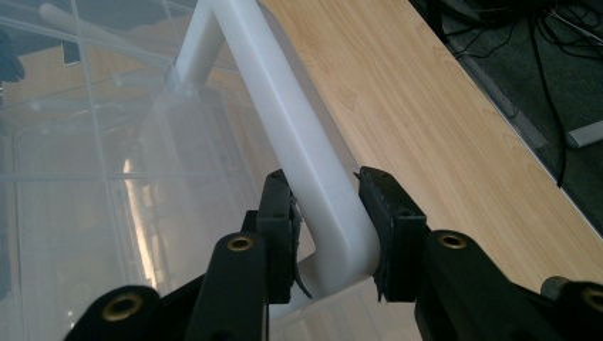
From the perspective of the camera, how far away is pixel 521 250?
338 mm

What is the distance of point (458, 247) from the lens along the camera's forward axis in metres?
0.067

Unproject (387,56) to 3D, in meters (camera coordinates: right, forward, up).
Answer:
(0.126, 0.450, 0.167)

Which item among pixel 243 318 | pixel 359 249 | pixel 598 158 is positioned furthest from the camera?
pixel 598 158

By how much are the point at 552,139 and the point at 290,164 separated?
145.6cm

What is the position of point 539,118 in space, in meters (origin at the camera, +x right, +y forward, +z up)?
(0.947, 1.217, 0.205)

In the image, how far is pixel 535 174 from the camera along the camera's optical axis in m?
0.379

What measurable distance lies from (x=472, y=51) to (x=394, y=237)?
156.7 centimetres

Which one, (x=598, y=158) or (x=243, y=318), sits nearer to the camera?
(x=243, y=318)

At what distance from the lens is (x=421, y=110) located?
0.412 meters

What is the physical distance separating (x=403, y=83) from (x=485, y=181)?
16.8 cm

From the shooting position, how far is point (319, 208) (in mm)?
87

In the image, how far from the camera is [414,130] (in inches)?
15.71

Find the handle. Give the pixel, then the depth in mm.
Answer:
[285,107], 99 mm

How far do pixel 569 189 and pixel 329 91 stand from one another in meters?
1.153

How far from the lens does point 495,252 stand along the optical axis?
1.105ft

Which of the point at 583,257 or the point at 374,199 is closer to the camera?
the point at 374,199

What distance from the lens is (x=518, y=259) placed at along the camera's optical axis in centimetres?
33.4
